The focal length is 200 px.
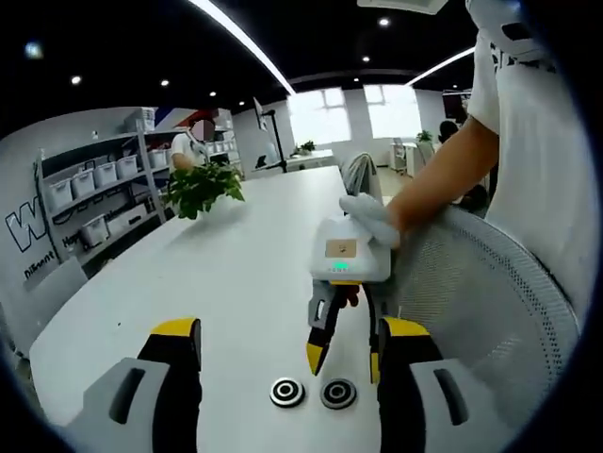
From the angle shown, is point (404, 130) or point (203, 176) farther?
point (404, 130)

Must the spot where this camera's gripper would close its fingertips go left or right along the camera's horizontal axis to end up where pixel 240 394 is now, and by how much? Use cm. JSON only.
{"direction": "left", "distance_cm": 8.0}

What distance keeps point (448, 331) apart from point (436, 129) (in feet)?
21.513

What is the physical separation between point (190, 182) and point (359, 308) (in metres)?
0.807

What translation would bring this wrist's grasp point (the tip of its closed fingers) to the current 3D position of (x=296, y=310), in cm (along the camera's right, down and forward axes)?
(-0.5, 8.4, 22.1)

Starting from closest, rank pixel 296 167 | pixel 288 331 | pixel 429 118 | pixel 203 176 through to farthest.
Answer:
pixel 288 331 < pixel 203 176 < pixel 296 167 < pixel 429 118

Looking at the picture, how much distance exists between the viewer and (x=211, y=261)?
0.555 metres

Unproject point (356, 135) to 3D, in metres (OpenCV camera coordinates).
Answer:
(1.652, -2.624, 4.906)

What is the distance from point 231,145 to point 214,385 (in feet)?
15.753

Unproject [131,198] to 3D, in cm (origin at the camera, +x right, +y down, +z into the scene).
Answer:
(-230.5, -44.0, 204.2)

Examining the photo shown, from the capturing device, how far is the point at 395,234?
14.2cm

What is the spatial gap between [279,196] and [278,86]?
15.856 ft

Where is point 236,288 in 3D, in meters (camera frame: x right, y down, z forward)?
(-0.135, 0.131, 0.423)

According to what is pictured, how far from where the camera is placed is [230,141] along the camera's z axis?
4.166 meters

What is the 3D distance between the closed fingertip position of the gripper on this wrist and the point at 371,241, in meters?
0.080

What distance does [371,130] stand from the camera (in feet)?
15.704

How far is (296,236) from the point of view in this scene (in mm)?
609

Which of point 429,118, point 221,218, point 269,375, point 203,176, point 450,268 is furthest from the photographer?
point 429,118

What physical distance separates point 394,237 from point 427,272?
14.6 cm

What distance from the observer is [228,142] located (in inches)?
161.47

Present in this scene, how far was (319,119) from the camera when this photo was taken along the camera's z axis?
16.039 ft

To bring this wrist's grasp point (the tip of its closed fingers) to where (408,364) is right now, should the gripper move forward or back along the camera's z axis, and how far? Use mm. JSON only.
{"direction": "back", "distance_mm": 58}

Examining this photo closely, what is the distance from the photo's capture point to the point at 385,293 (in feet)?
0.604

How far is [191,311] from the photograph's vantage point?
14.27 inches

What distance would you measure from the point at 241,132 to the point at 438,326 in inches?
233.54

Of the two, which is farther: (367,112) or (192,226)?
(367,112)

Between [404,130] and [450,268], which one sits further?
[404,130]
